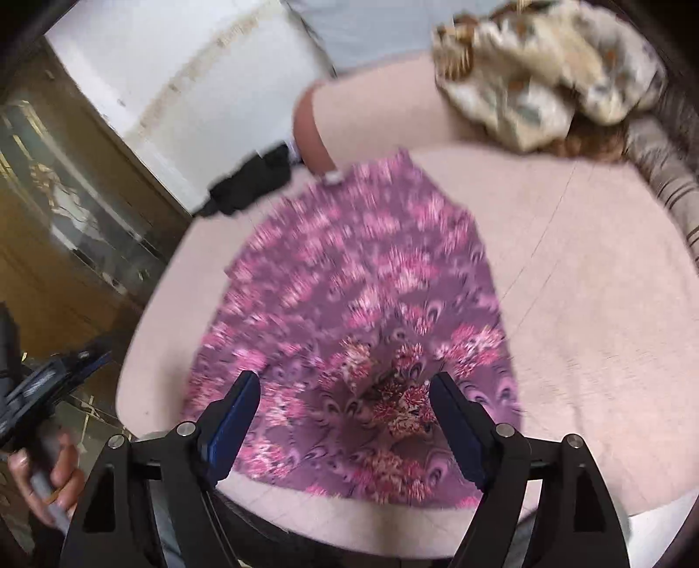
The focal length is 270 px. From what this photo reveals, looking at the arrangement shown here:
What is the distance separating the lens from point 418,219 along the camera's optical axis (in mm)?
368

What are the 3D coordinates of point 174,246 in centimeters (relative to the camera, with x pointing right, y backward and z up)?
(-83.9, -111.6, 27.3)

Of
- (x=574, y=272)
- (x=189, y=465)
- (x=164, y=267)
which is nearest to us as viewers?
(x=189, y=465)

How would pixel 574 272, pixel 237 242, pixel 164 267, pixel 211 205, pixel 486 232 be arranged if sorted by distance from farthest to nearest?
pixel 164 267
pixel 211 205
pixel 237 242
pixel 486 232
pixel 574 272

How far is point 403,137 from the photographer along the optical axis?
52.4cm

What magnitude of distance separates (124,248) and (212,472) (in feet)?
4.156

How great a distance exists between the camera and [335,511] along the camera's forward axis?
0.686 ft

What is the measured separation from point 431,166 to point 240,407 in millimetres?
521

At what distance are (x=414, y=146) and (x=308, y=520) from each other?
2.295ft

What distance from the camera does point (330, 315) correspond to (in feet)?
1.128

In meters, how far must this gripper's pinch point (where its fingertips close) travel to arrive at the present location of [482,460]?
0.079

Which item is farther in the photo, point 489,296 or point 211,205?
point 211,205

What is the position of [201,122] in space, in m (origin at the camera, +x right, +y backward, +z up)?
(-0.588, -0.811, 0.737)

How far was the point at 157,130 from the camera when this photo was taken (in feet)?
2.710

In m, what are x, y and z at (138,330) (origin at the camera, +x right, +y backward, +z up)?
(-0.641, -0.656, -0.090)

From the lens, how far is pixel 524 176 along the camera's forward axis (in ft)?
1.101

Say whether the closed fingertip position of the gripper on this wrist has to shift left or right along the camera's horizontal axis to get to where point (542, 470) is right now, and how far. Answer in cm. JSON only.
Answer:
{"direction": "right", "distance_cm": 6.0}

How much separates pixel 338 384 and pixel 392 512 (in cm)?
14.7

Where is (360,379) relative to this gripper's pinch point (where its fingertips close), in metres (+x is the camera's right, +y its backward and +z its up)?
(0.015, -0.143, -0.045)

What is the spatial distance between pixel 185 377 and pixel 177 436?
0.426 m

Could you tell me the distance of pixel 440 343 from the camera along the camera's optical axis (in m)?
0.254

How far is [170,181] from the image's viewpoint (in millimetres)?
1033

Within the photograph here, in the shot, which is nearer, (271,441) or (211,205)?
(271,441)

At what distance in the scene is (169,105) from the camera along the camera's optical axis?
2.373 ft

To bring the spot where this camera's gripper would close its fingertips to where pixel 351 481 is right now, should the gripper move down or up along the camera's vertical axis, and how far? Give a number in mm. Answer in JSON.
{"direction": "down", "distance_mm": 132}

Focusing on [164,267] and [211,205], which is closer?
[211,205]

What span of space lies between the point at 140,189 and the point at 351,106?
41.93 inches
